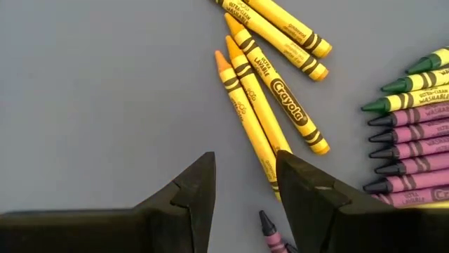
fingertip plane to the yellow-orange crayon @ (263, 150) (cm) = 1.3
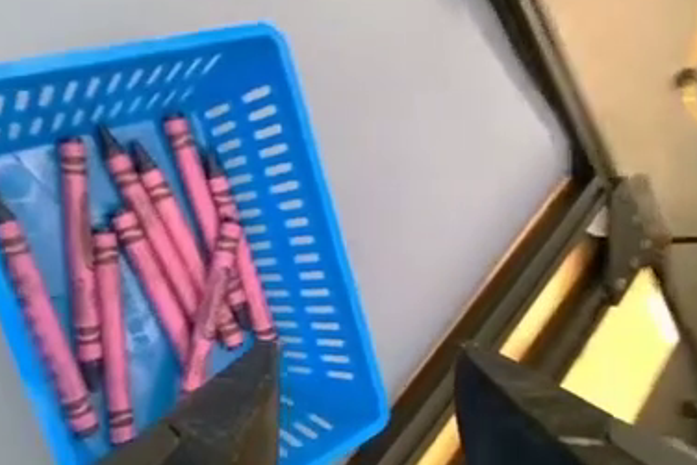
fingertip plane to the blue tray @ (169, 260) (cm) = 12.3
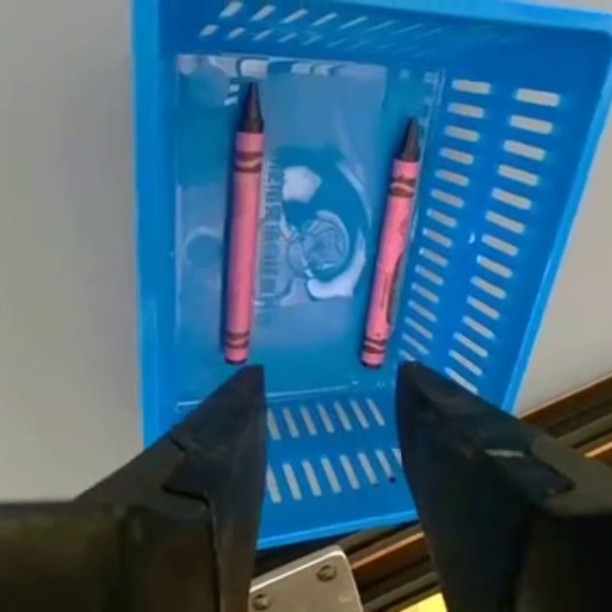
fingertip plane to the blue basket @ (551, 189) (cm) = 5.3
